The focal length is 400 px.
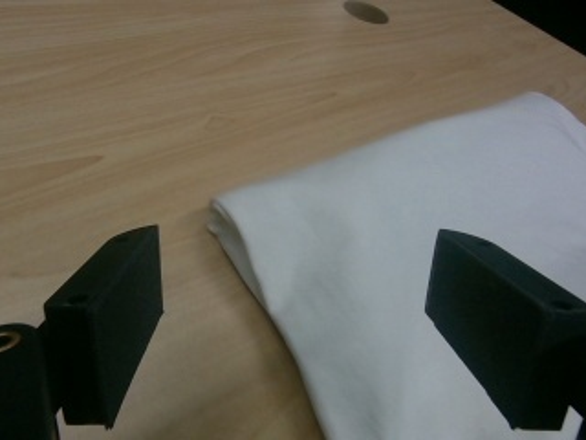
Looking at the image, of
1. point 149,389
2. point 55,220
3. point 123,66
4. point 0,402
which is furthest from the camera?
point 123,66

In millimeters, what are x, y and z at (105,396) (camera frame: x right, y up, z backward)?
(-33, -31, -67)

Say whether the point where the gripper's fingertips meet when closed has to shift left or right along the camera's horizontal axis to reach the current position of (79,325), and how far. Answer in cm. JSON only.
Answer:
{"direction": "left", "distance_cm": 3.4}

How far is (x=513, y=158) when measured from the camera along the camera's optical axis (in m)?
0.290

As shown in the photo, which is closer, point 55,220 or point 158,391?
point 158,391

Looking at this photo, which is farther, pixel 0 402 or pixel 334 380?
pixel 334 380

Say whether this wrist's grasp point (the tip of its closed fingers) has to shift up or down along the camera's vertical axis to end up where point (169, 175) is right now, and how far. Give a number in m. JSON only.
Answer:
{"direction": "up", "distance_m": 0.031}

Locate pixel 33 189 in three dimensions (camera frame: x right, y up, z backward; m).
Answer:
(-0.121, 0.014, -0.174)

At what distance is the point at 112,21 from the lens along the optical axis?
282 millimetres

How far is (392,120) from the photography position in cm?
29.7

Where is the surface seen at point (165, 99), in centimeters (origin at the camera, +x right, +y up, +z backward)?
(-7.9, 7.5, -24.1)

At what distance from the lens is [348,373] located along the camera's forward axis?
16.0 cm

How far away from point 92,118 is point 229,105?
8.4 cm

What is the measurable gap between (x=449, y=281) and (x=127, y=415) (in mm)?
112

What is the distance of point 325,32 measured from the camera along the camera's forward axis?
36.1cm

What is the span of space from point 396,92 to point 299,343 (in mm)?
237

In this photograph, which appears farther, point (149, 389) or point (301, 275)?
point (301, 275)

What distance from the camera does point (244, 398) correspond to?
0.146 m

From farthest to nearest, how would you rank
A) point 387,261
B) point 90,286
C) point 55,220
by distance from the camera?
point 387,261 > point 55,220 > point 90,286

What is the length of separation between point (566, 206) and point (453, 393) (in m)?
0.181

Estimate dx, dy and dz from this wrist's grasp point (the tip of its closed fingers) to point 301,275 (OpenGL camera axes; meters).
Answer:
(0.004, -0.017, -0.065)

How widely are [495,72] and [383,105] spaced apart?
170 millimetres

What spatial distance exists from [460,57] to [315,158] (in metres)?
0.249

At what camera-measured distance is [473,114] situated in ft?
0.975

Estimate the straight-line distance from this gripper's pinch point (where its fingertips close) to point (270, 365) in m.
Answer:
0.066

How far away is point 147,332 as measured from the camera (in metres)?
0.088

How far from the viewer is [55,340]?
0.063 metres
